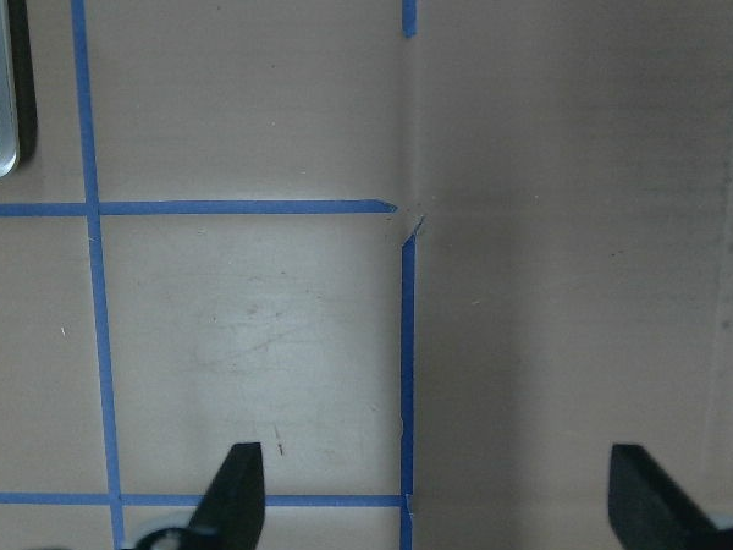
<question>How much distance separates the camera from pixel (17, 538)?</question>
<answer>I'd estimate 469 mm.</answer>
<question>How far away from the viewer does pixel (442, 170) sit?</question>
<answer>Roughly 420 mm from the viewpoint.</answer>
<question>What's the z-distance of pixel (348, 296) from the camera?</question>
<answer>435 mm or so.</answer>
